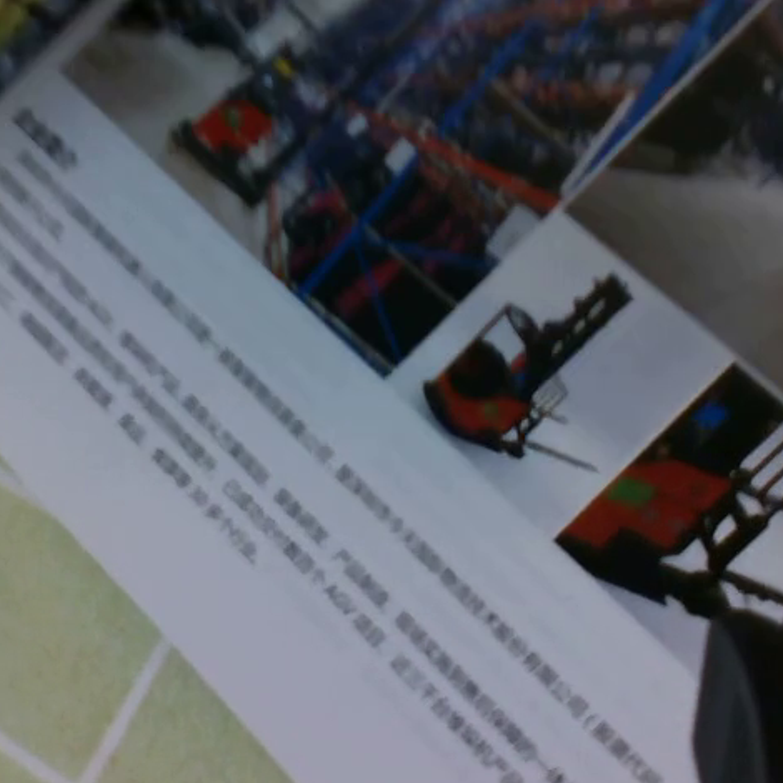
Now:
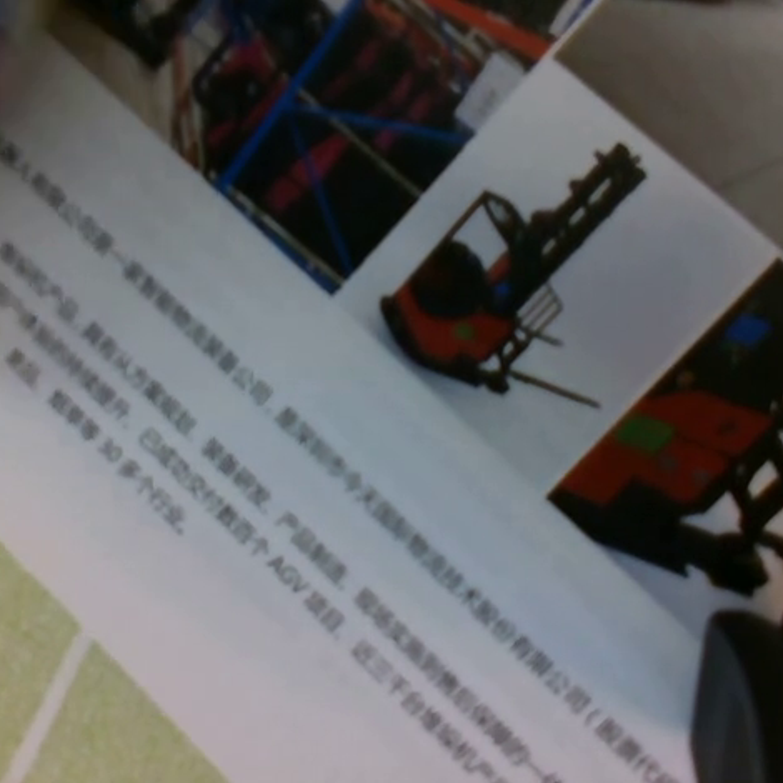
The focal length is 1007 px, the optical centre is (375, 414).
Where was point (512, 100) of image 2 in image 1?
[529, 239]
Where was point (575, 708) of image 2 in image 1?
[575, 713]
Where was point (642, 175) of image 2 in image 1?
[629, 297]
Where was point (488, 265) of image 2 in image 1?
[510, 360]
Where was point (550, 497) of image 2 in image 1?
[556, 540]
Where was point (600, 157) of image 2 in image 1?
[597, 283]
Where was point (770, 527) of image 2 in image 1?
[731, 567]
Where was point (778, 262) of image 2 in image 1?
[735, 365]
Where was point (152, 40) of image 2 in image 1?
[252, 187]
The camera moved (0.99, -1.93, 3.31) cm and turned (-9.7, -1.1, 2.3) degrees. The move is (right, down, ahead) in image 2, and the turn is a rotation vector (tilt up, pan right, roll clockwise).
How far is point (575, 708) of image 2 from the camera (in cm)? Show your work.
In image 1: (575, 713)
Lens distortion: small
Corrected for the turn = (575, 713) rotated by (9.7, 1.1, -2.3) degrees = (596, 527)
Disparity in y = 527 - 708 = -181 px
Pixels from centre = 527 - 414 = 113 px
Depth = (focal length · move down - pixels from centre · move ahead) / disparity = (1007 · (-1.93) - 113 · 3.31) / (-181) = (-1943.51 - 374.03) / (-181) = -2317.54 / (-181) = 12.8 cm
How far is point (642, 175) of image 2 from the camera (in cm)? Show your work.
In image 1: (629, 297)
Lens distortion: small
Corrected for the turn = (629, 297) rotated by (9.7, 1.1, -2.3) degrees = (651, 107)
Disparity in y = 107 - 175 = -68 px
Pixels from centre = 107 - 414 = -307 px
Depth = (focal length · move down - pixels from centre · move ahead) / disparity = (1007 · (-1.93) - (-307) · 3.31) / (-68) = (-1943.51 - (-1016.17)) / (-68) = -927.34 / (-68) = 13.6 cm
